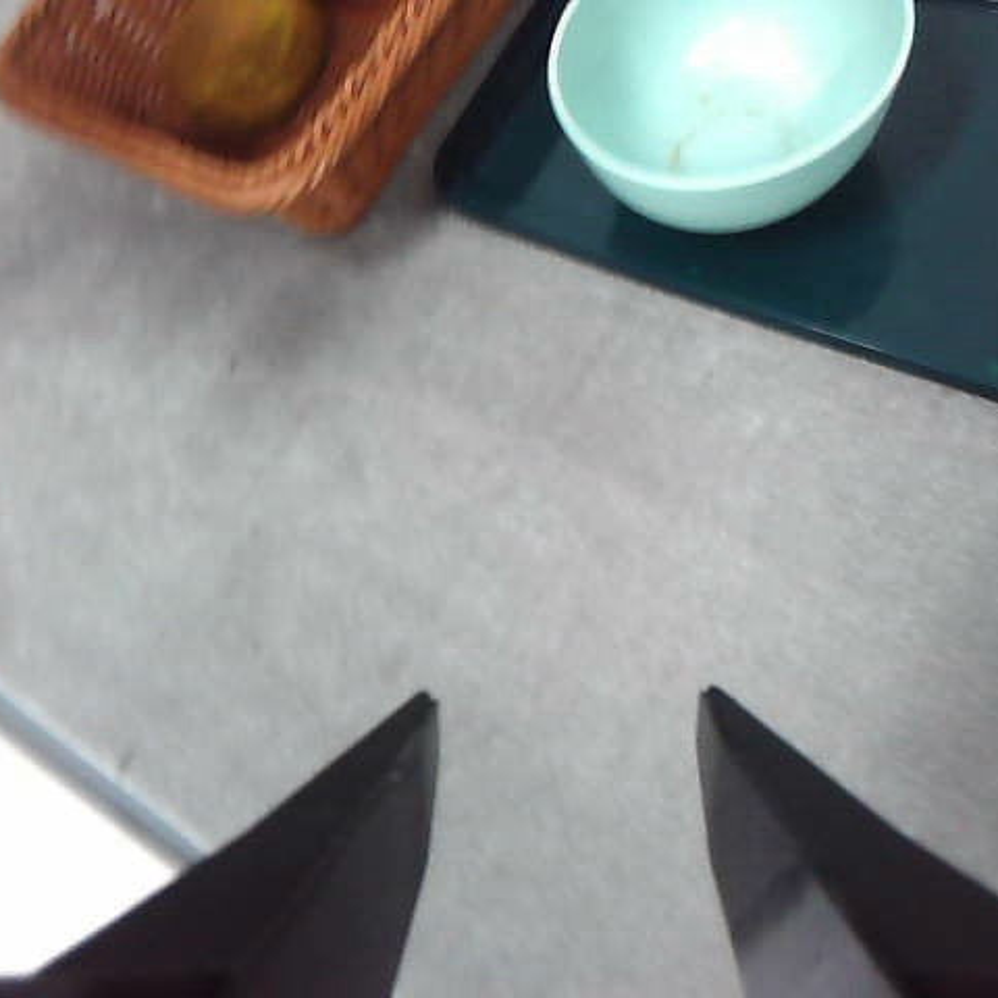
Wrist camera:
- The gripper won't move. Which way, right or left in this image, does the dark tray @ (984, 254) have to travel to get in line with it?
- left
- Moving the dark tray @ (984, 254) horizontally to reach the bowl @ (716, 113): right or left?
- left
